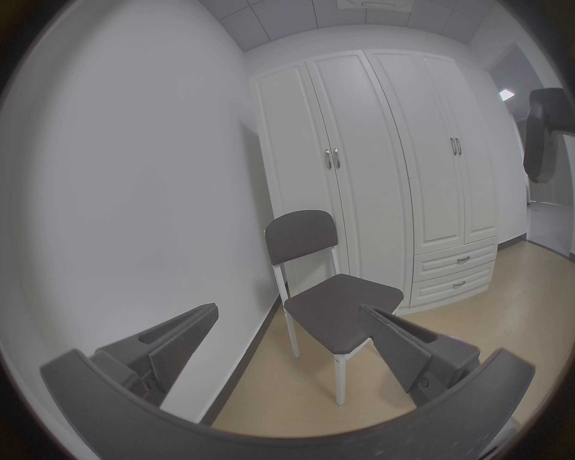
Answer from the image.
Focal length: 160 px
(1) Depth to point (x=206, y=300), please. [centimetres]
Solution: 60.2 cm
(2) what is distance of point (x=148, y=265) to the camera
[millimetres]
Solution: 392 mm
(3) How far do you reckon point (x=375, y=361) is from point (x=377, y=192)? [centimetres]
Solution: 90.3 cm
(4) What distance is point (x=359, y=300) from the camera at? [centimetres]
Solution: 53.2 cm
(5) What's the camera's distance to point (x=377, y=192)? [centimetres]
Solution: 74.7 cm
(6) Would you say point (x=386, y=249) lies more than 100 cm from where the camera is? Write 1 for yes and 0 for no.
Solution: 0
